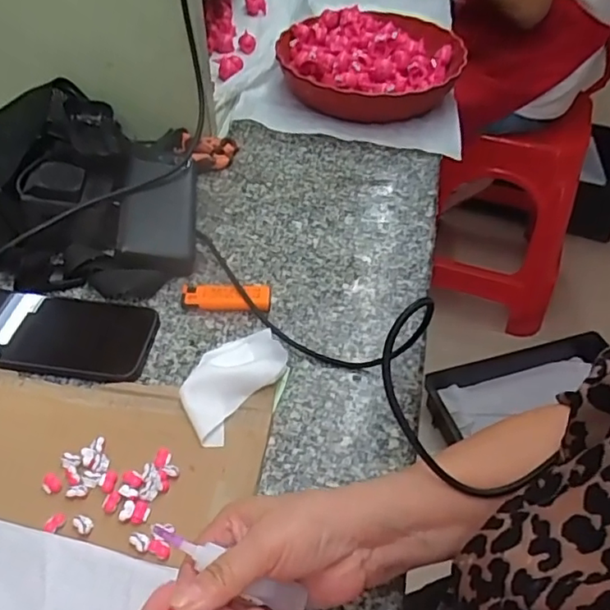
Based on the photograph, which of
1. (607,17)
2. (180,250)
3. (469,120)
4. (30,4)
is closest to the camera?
(180,250)

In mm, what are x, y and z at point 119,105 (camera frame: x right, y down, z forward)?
(-221, -237, 681)

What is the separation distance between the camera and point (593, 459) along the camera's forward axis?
0.899 ft

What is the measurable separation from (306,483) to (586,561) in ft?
0.67

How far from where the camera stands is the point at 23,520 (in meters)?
0.36

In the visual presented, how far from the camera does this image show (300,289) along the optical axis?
53.9 cm

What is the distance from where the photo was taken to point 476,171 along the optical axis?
1.27 metres

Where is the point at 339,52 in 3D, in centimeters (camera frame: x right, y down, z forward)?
(4.3, -31.9, 73.7)

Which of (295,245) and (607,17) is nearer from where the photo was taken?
(295,245)

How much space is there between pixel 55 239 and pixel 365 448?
36.8 cm

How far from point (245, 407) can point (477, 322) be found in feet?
3.78

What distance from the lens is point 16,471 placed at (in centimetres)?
39.1

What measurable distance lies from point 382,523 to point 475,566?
0.06 metres

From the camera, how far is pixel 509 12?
106.3 centimetres

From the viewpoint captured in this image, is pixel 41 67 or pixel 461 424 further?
pixel 461 424

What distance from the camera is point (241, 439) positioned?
421mm

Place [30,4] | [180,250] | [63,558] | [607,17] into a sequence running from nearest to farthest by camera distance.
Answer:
[63,558] → [180,250] → [30,4] → [607,17]

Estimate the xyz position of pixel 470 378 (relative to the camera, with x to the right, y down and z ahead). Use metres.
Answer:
(0.381, 0.172, 1.311)

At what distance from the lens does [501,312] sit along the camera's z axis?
147.3cm

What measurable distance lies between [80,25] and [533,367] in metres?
1.17

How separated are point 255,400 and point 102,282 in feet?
0.62

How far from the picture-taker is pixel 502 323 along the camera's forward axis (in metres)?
1.48
